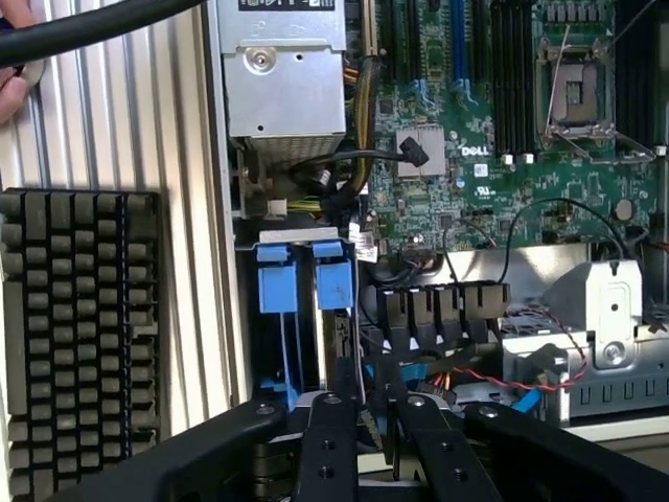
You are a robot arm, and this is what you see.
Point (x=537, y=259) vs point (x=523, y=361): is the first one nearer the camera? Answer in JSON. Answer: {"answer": false}
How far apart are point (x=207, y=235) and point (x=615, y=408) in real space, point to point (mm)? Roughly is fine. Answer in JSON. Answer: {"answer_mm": 377}
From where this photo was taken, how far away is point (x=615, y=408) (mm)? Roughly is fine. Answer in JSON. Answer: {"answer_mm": 328}
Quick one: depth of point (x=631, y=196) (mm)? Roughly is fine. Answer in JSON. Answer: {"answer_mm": 408}
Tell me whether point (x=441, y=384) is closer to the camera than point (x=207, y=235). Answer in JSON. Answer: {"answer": true}
